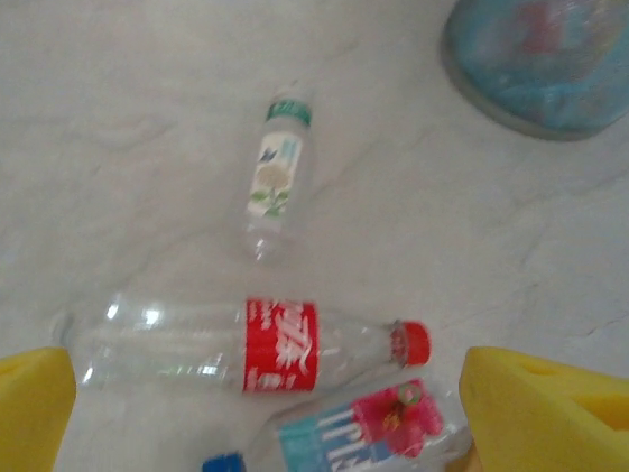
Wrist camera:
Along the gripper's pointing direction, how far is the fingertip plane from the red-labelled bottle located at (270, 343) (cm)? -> 13.4 cm more.
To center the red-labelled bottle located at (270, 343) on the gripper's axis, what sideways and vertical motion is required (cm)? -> It's 0.4 cm right and 12.0 cm down.
